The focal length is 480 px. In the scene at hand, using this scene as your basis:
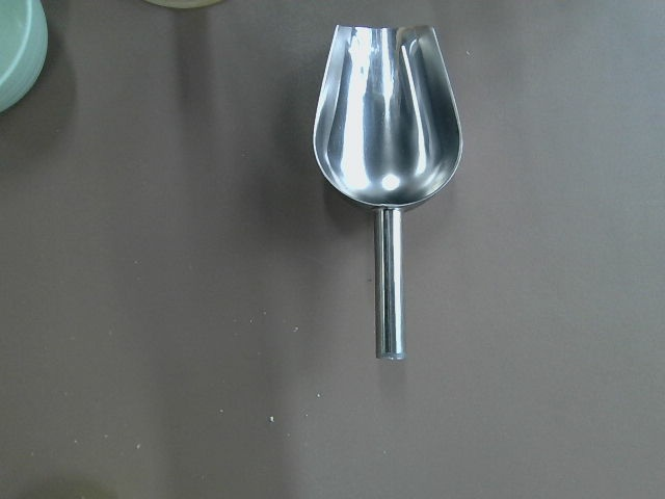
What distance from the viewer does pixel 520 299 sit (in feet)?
1.140

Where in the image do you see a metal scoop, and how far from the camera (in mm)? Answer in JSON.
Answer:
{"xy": [387, 115], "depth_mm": 334}

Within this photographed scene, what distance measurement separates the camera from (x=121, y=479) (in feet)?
1.123

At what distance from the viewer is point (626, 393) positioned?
343mm

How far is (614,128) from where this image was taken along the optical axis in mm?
355

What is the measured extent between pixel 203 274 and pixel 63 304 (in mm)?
104

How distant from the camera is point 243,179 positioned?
1.166 feet

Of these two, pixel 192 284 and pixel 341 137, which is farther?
pixel 192 284

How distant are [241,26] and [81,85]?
0.128 metres

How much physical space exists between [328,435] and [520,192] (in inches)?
8.80

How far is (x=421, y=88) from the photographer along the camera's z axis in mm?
332

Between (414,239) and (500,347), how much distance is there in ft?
0.325

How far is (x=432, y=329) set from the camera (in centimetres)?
34.7

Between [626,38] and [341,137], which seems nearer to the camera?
[341,137]

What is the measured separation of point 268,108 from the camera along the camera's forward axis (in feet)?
1.177

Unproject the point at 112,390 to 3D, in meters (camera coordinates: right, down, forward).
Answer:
(-0.159, 0.103, 0.346)

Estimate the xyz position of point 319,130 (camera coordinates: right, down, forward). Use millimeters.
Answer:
(-10, -78, 320)
